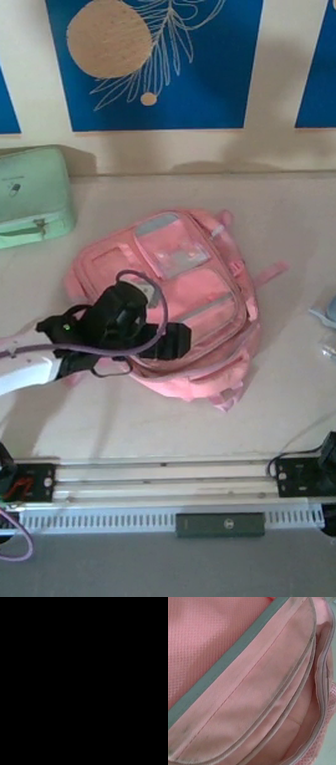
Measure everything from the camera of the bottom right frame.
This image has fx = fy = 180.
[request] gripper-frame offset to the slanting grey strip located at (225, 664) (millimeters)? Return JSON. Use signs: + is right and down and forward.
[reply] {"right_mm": -20, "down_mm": -23, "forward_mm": 64}
